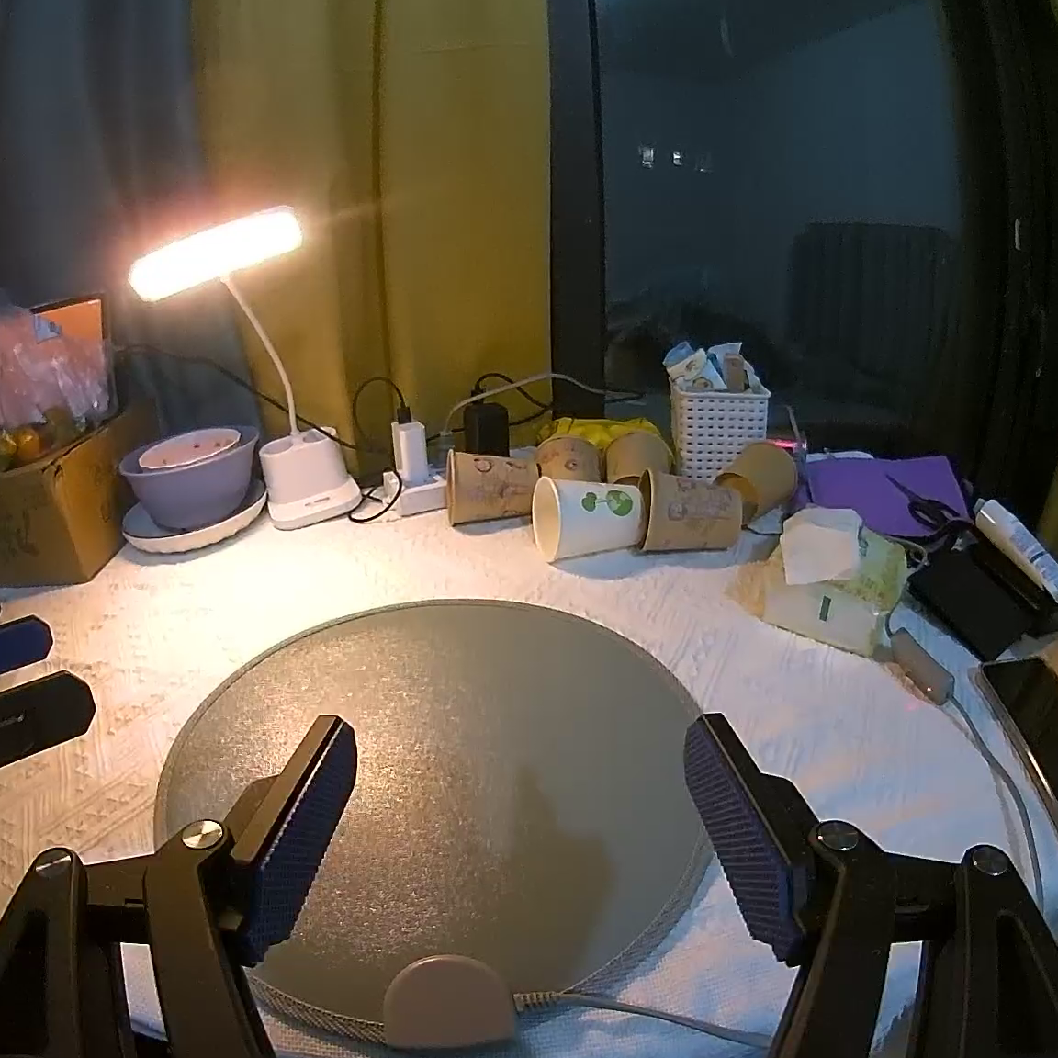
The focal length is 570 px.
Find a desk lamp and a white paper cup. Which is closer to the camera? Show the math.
Desk lamp: pixel (307, 477), depth ≈ 58.6 cm
White paper cup: pixel (577, 519), depth ≈ 45.0 cm
Compare the depths: 45.0 < 58.6
Answer: white paper cup
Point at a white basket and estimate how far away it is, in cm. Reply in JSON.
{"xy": [714, 427], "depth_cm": 55.3}
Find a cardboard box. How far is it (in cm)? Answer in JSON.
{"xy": [41, 523], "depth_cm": 41.0}
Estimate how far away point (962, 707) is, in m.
0.270
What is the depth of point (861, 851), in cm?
6.6
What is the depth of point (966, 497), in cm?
45.7
